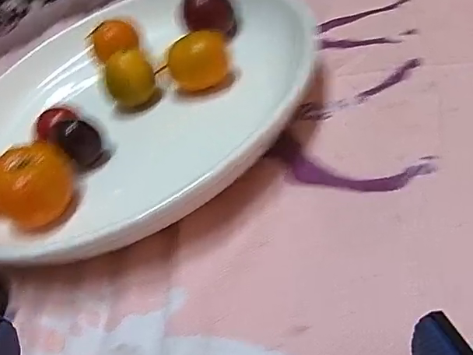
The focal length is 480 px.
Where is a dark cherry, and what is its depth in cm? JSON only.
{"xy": [206, 10], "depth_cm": 30.8}
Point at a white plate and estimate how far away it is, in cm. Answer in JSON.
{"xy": [176, 154], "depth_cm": 25.6}
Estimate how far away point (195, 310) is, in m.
0.19
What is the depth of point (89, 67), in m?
0.36
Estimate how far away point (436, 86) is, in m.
0.23
